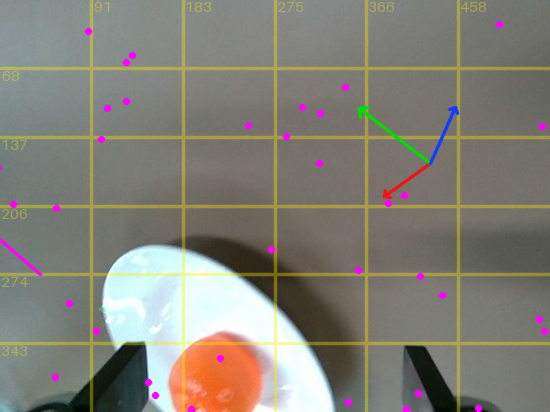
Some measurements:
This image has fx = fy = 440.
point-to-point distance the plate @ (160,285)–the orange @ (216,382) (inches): 3.5
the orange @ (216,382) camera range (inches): 13.3
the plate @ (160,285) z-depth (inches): 14.5
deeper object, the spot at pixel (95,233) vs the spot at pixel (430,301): spot at pixel (95,233)
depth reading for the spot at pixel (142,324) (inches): 15.7
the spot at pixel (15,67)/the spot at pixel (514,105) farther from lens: spot at pixel (15,67)
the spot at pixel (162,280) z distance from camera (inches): 14.2
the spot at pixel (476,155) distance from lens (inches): 8.3
